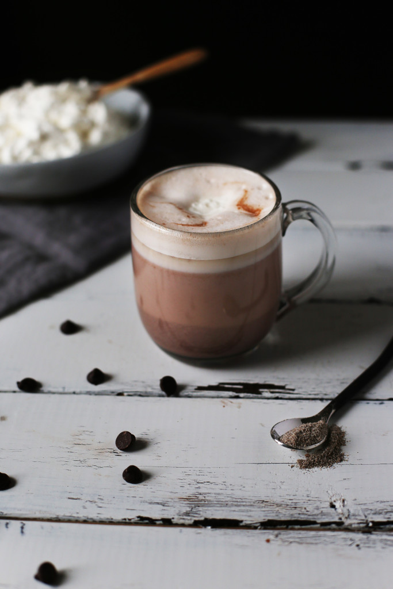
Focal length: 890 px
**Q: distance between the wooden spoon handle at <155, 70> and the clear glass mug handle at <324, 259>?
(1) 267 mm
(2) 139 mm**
(1) 267 mm

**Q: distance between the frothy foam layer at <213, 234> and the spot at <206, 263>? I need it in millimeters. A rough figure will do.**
18 mm

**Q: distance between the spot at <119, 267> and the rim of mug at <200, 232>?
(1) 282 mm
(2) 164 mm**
(2) 164 mm

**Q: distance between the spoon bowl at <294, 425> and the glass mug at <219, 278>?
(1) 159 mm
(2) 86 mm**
(2) 86 mm

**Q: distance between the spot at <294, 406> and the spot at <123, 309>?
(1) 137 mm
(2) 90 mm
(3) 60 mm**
(1) 137 mm

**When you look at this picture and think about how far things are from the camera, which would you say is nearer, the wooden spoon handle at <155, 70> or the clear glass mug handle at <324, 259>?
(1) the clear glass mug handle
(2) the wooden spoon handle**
(1) the clear glass mug handle

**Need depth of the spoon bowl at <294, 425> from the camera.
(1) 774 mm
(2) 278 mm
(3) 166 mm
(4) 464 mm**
(4) 464 mm

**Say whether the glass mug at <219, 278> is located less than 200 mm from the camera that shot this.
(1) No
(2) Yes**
(1) No

